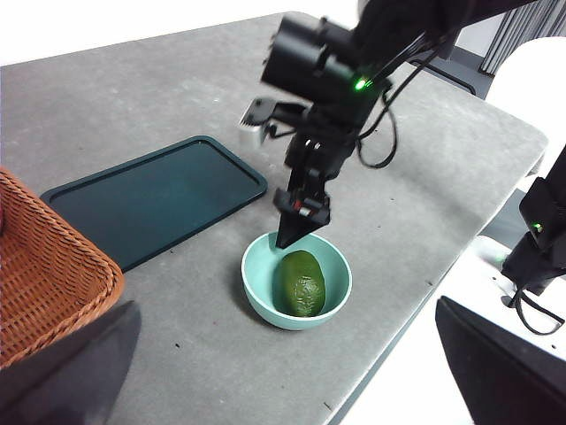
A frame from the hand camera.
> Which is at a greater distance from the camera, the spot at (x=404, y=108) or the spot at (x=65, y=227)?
spot at (x=404, y=108)
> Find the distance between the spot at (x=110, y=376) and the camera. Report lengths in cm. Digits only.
10.6
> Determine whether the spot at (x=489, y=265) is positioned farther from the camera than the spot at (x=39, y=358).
yes
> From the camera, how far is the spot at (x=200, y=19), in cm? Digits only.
99.6
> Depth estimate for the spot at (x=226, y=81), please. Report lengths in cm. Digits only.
83.4
